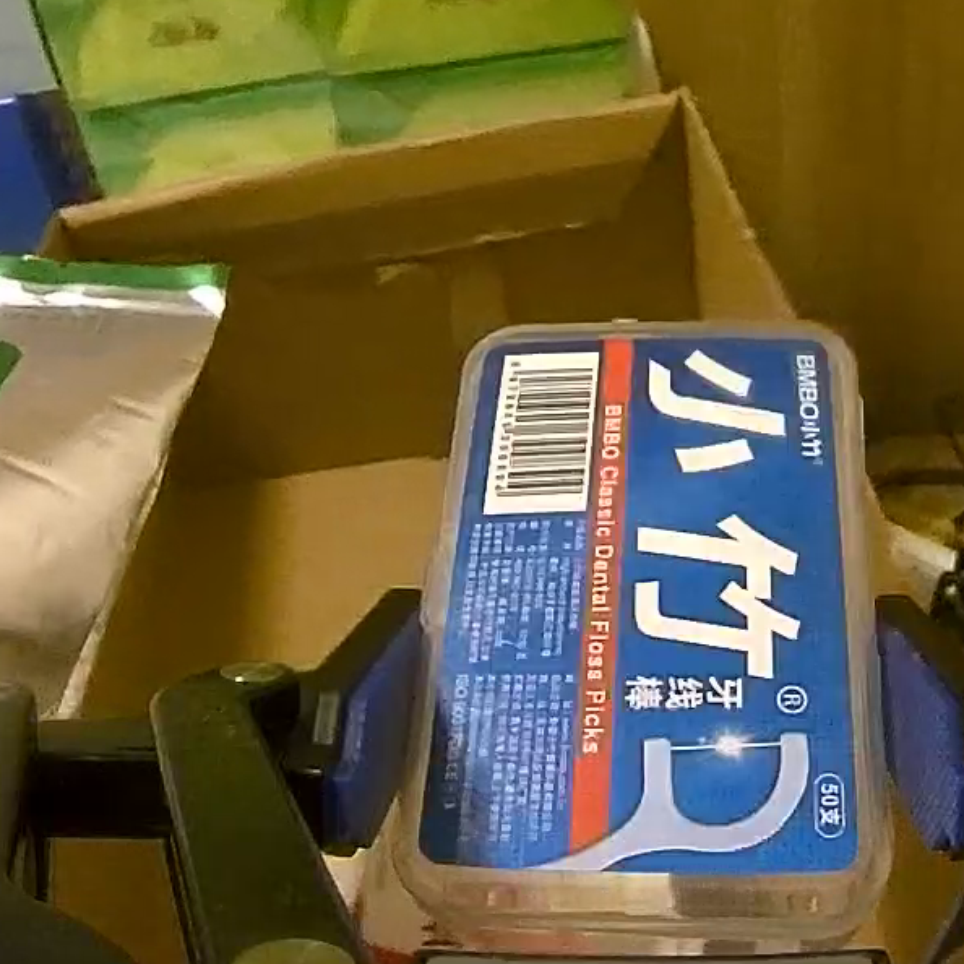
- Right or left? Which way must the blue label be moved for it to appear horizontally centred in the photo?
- Left.
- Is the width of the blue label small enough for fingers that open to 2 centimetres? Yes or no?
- No.
